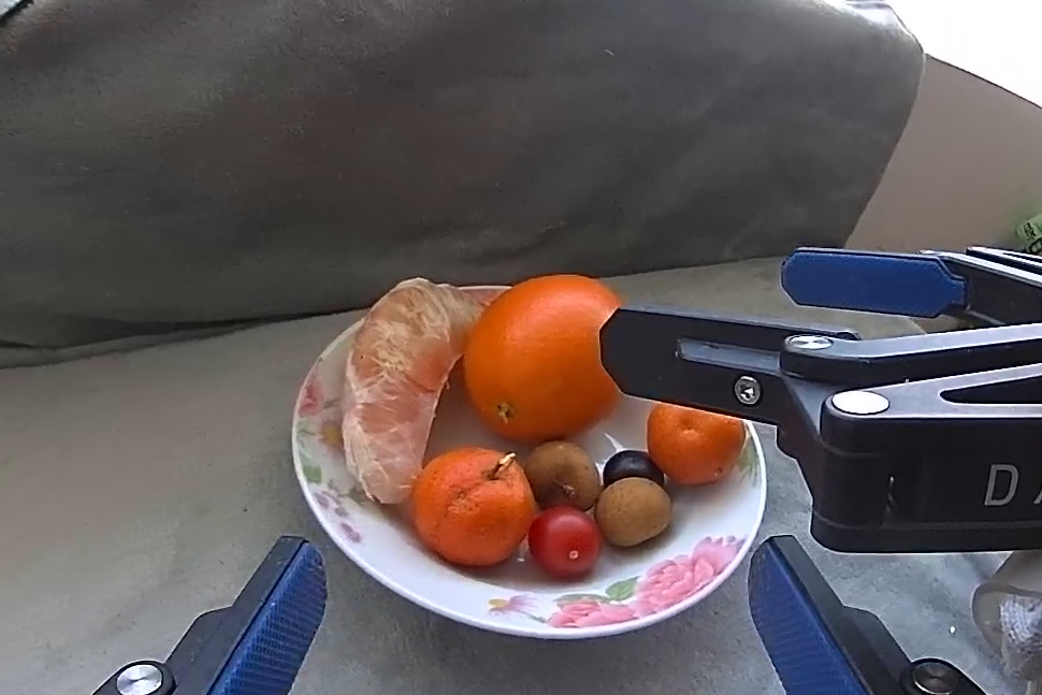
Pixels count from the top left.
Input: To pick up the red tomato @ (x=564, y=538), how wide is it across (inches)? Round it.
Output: Around 1 in across.
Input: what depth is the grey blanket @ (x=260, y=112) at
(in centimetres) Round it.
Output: It's 23 cm away.
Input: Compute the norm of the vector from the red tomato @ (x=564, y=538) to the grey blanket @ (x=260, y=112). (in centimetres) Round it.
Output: Roughly 20 cm.
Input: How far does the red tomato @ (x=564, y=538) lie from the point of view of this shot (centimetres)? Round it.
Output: Estimated at 22 cm.
